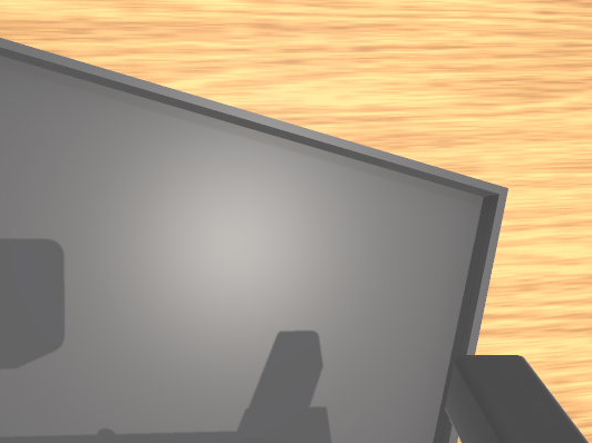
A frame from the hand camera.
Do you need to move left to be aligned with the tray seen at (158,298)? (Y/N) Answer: Y.
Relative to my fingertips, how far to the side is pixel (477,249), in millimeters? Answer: right 97
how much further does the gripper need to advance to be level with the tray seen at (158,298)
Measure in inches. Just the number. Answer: 3.1
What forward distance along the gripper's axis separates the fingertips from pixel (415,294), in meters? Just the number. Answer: 0.090
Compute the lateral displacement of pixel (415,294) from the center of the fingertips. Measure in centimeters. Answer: right 7.4
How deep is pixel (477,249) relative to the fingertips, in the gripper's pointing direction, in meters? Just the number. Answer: 0.097
